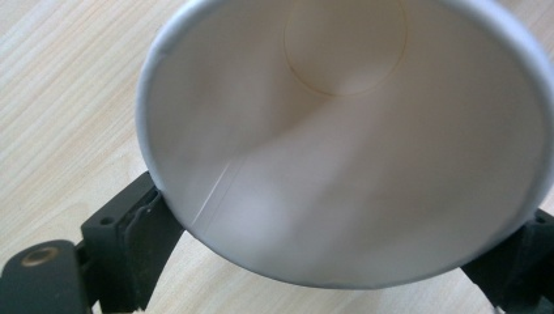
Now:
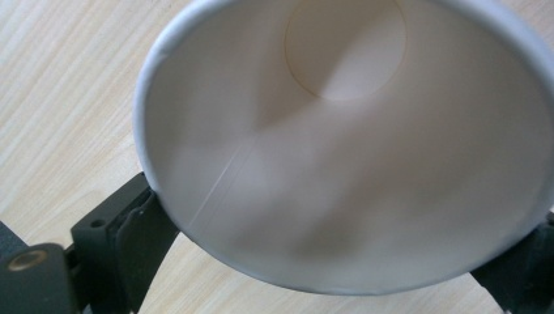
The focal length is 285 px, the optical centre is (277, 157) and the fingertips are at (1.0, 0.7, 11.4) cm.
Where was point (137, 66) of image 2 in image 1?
[137, 79]
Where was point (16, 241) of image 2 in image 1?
out of view
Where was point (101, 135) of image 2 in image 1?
[94, 146]
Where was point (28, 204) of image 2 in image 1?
[3, 220]
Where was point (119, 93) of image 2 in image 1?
[117, 107]
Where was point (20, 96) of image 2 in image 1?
[16, 112]
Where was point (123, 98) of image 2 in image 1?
[121, 112]
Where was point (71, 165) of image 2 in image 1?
[58, 177]
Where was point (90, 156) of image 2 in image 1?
[80, 167]
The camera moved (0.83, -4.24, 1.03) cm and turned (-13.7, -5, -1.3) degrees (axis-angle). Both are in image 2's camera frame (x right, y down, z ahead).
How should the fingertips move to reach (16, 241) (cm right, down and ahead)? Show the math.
In image 1: out of view, so can't triangulate
Estimated depth ≈ 20.7 cm
Right of the camera ≈ -19.2 cm
Down from the camera ≈ 6.2 cm
Offset = (right, down, depth) − fingertips = (-19.2, 6.2, 20.7) − (1.0, 0.7, 11.4) = (-20.2, 5.5, 9.3) cm
Would closing now pinch that exact spot? no
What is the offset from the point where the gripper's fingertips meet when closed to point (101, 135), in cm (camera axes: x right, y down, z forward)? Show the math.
In image 1: (94, 146)
Lens distortion: small
With the camera's turn undone = (94, 146) rotated by (13.7, 5, 1.3) degrees = (122, 74)
Parallax in y = 74 − 135 = -61 px
Pixels from centre = 74 − 157 = -83 px
Depth = (focal length × move down − pixels from centre × move ahead) ÷ parallax = (285 × (-4.24) − (-83) × 1.03) ÷ (-61) = (-1208.4 − (-85.49)) ÷ (-61) = -1122.91 ÷ (-61) = 18.4 cm
Right of the camera = (x − centre x) × depth ÷ focal length = (101 − 277) × 18.4 ÷ 285 = -11.4 cm
Down from the camera = (y − centre y) × depth ÷ focal length = (135 − 157) × 18.4 ÷ 285 = -1.4 cm
Offset = (right, down, depth) − fingertips = (-11.4, -1.4, 18.4) − (1.0, 0.7, 11.4) = (-12.4, -2.1, 7.0) cm
Would closing now pinch that exact spot? no
